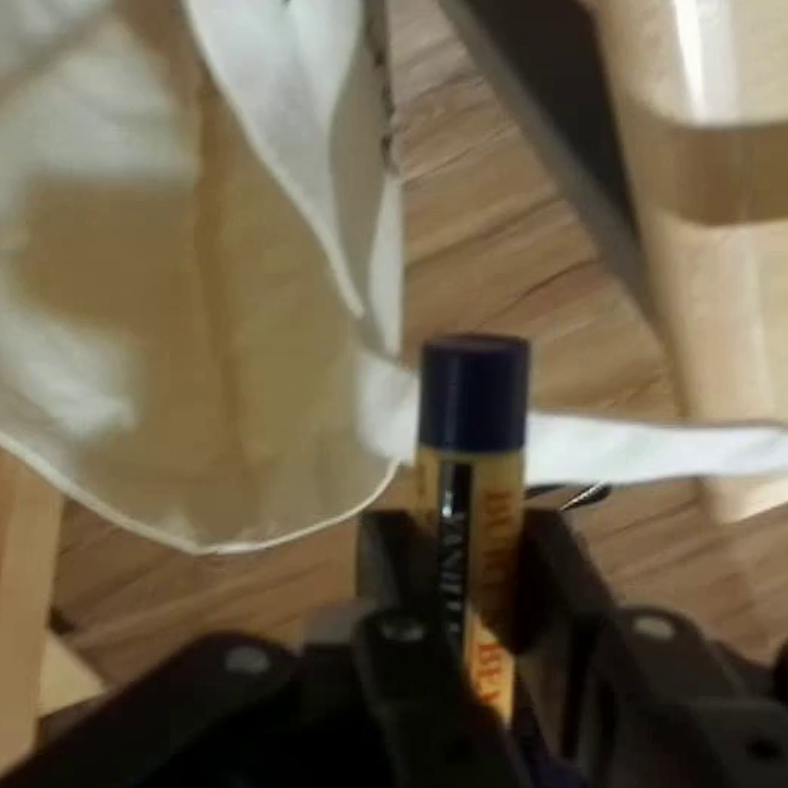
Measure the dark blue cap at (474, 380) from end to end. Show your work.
Real size: about 1.7 cm
Opposite edges: (471, 452), (477, 335)
Size in pixels = sqrt((477 - 471)^2 + (452 - 335)^2) = 117 px
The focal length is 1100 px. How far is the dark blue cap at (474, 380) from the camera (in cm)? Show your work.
Distance = focal length * real size / size in pixels = 1100 * 1.7 / 117 = 16.0 cm
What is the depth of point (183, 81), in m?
0.450
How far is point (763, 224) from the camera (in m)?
0.311
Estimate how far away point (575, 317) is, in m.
1.574
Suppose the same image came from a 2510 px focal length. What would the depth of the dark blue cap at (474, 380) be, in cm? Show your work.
Distance = focal length * real size / size in pixels = 2510 * 1.7 / 117 = 36.5 cm
